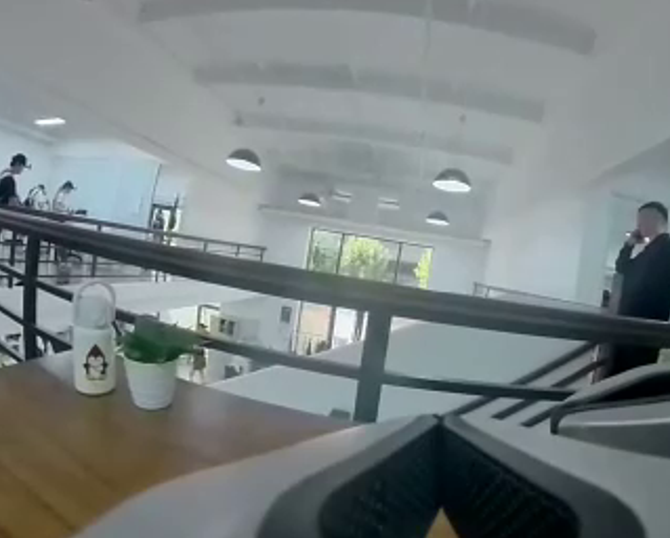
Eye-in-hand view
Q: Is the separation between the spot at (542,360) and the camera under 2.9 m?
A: yes
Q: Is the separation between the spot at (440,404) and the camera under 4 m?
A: yes
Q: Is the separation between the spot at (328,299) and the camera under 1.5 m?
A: yes
